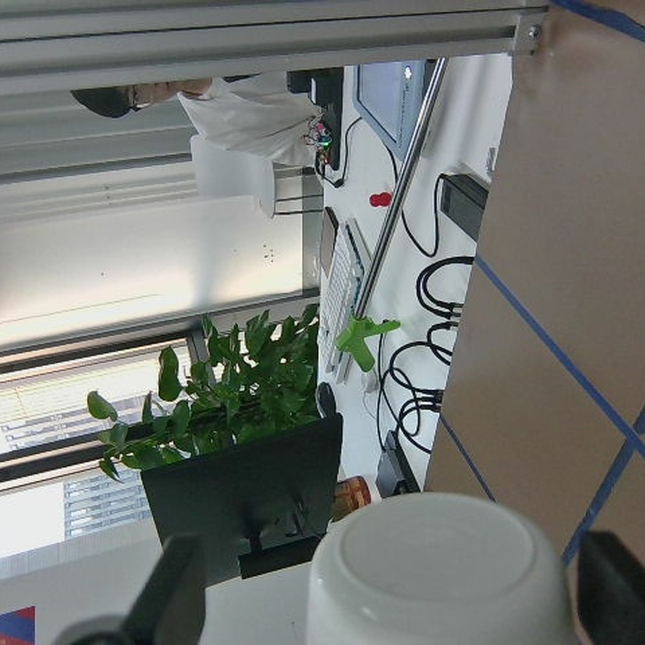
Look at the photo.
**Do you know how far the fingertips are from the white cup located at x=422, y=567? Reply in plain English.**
The distance from the fingertips to the white cup located at x=422, y=567 is 10 mm.

